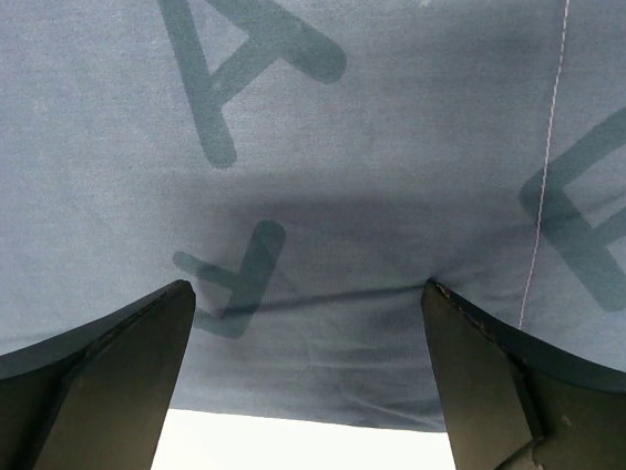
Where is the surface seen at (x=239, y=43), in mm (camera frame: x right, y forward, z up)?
(-21, 124, 54)

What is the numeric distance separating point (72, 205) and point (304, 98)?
0.311 ft

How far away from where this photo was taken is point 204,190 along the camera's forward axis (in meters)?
0.147

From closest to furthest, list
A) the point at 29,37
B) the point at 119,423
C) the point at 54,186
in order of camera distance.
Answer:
the point at 119,423
the point at 29,37
the point at 54,186

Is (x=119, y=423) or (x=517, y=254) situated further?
(x=517, y=254)

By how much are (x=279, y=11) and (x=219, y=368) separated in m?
0.136

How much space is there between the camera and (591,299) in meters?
0.137

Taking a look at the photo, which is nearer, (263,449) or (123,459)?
(123,459)

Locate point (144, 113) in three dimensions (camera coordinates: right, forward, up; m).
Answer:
(-0.053, 0.138, 0.038)

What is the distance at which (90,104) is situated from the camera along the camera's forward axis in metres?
0.141

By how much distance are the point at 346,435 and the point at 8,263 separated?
158 millimetres

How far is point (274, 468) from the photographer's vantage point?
206 mm

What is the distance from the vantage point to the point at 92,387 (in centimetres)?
8.7

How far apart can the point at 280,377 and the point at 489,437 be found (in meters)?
0.104

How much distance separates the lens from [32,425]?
7.0 cm

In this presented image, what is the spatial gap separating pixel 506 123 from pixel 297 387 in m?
0.127

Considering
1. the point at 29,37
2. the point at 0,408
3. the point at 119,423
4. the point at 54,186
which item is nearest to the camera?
the point at 0,408

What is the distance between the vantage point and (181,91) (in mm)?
133

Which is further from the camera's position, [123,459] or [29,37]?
[29,37]

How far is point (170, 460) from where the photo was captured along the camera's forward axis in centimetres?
21.8

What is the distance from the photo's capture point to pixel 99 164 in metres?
0.149

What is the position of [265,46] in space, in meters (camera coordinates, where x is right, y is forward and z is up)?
(-0.013, 0.123, 0.053)

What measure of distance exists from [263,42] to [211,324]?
0.345 ft
